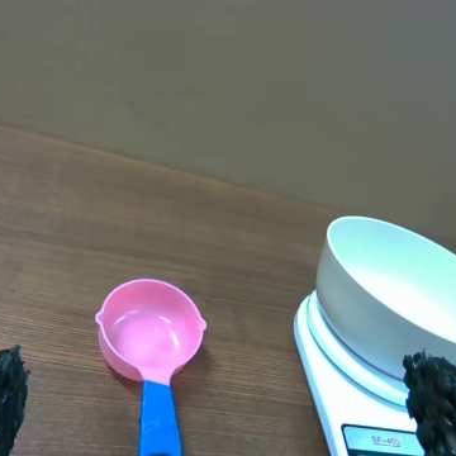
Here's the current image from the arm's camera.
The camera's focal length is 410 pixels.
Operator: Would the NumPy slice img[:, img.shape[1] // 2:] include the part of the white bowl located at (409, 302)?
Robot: yes
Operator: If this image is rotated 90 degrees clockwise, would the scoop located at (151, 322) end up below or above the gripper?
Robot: above
